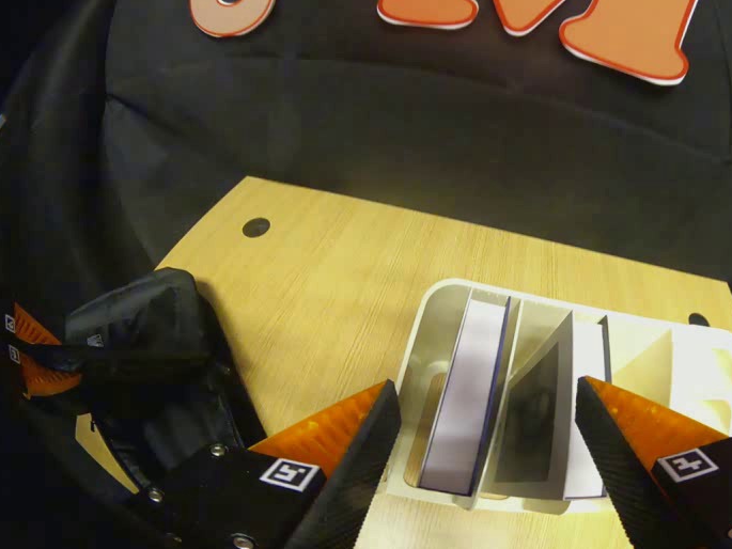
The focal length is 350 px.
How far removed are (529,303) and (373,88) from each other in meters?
0.371

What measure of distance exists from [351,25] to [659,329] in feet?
1.747

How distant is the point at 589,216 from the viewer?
43.9 cm

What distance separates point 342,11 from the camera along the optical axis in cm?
30.9

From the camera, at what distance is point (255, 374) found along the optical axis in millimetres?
428

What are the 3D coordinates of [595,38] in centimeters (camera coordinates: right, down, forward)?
(20.8, -27.5, 20.8)

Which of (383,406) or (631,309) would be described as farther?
(631,309)

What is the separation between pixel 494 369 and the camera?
177 mm

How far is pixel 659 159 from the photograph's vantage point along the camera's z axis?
0.942 ft

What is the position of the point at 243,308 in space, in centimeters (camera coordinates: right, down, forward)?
(-19.3, 6.0, 50.5)

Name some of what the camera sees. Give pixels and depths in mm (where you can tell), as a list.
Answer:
- bag [152, 335]
- bookshelf [697, 367]: 195 mm

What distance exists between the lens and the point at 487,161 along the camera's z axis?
1.433 feet

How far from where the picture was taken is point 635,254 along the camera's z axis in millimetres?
474

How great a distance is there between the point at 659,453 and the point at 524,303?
0.219 metres

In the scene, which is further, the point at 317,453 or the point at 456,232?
the point at 456,232

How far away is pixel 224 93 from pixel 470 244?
0.564m

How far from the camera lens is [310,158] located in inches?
23.62

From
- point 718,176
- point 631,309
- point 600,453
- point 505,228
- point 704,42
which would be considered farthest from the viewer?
point 505,228
